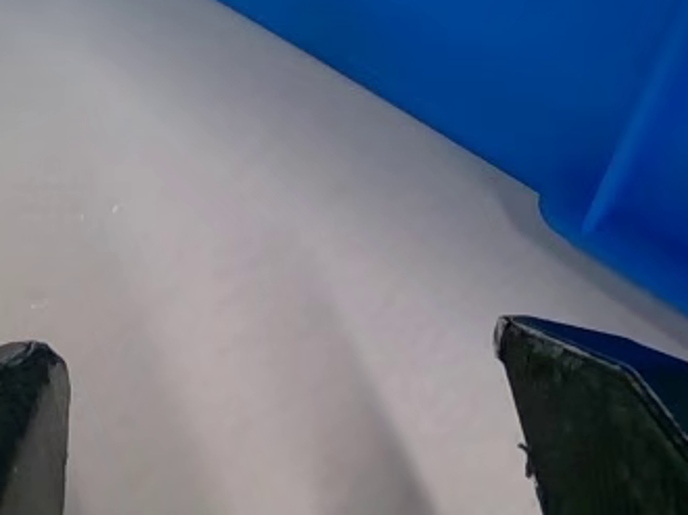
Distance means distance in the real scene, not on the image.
The straight-line distance between the spot at pixel (82,159) and the spot at pixel (342,215) is 6 centimeters.
The scene depth at the spot at pixel (251,253) is 17 centimeters.
The spot at pixel (342,215) sits 17 centimeters from the camera.
Between the spot at pixel (334,257) and the spot at pixel (568,495), the one closer to the camera is the spot at pixel (568,495).
The spot at pixel (440,257) has a depth from the camera of 17 centimeters.
